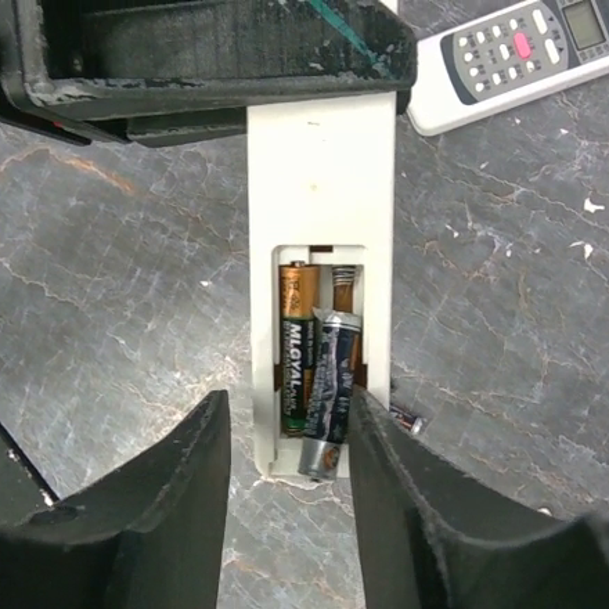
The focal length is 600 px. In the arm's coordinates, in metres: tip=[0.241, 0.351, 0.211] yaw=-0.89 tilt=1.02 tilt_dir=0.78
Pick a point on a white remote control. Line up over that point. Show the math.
White remote control: pixel (547, 44)
Where the gripper would land: (293, 401)
Offset right in the picture ≈ 0.112 m
Offset up in the picture ≈ 0.196 m
Picture right, in the arm's axes = (cos(yaw), sin(yaw)) = (cos(-0.89), sin(-0.89)) = (0.629, -0.777)
Picture up, in the arm's axes = (-sin(yaw), cos(yaw)) = (0.777, 0.629)
Move = offset right × picture right + offset up × picture up = 0.112 × (0.629, -0.777) + 0.196 × (0.777, 0.629) = (0.223, 0.036) m
Target = tip + move = (0.241, 0.351) + (0.223, 0.036) = (0.464, 0.387) m
Distance to move = √(0.223² + 0.036²) = 0.226 m
Lined up already (within 0.02 m)? 0.226 ≥ 0.02, so no
